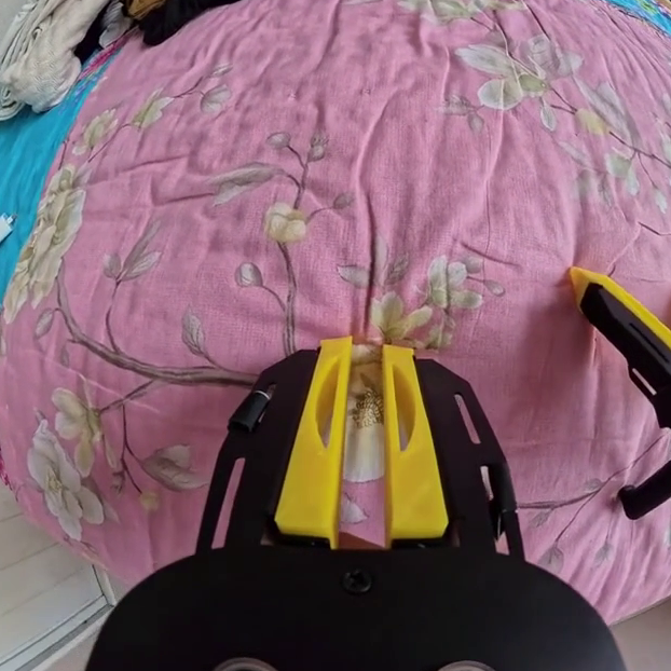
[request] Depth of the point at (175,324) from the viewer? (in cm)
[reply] Roughly 22.7 centimeters
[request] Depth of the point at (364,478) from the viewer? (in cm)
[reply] Roughly 19.7 centimeters
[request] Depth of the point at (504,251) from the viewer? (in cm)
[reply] Roughly 20.1 centimeters
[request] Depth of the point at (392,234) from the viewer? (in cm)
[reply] Roughly 21.0 centimeters
